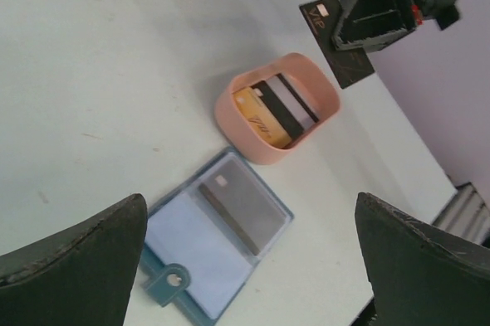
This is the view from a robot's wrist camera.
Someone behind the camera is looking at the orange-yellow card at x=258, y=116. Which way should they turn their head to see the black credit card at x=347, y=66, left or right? right
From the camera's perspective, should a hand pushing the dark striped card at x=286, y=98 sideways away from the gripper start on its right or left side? left
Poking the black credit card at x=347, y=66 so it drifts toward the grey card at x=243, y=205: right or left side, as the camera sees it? right
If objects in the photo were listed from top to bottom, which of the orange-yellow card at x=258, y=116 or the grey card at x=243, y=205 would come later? the grey card
